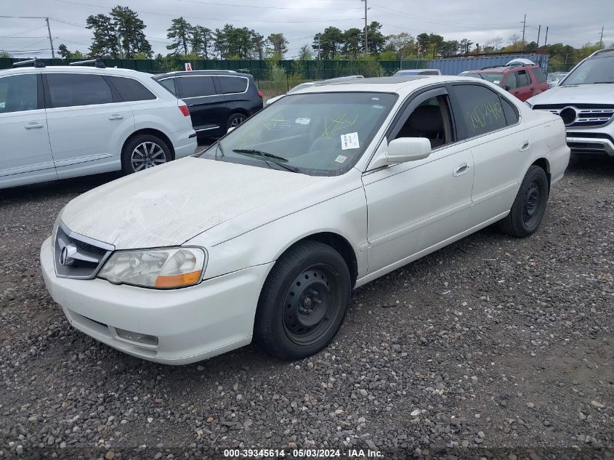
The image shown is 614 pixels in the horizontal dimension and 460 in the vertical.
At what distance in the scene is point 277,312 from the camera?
108 inches

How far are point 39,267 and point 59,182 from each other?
13.1 feet

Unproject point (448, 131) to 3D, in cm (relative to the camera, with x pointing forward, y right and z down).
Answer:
(396, 113, -79)

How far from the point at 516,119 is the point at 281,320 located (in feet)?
10.3

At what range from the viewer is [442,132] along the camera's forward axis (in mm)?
4012

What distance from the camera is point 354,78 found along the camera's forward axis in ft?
15.3

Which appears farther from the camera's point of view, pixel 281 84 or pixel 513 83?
pixel 281 84

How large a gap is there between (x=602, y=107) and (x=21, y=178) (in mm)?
7983

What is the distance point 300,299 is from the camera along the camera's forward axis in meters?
2.90

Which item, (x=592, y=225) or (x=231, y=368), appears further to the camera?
(x=592, y=225)

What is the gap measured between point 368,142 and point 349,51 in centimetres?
6280

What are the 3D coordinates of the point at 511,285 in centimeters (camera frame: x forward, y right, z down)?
(395, 163, 44)

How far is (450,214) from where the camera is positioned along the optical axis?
3824mm

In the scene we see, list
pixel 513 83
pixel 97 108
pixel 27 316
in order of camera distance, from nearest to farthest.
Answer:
pixel 27 316
pixel 97 108
pixel 513 83

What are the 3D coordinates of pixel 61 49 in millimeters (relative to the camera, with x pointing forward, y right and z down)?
(52719, -26020, -19092)

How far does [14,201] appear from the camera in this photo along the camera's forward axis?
6816mm

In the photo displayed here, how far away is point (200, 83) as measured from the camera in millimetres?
10891

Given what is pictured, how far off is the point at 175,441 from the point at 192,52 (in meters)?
57.7

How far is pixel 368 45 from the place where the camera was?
208ft

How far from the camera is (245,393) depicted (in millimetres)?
2771

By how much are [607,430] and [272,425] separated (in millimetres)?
1638

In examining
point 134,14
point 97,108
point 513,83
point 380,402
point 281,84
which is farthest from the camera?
point 134,14
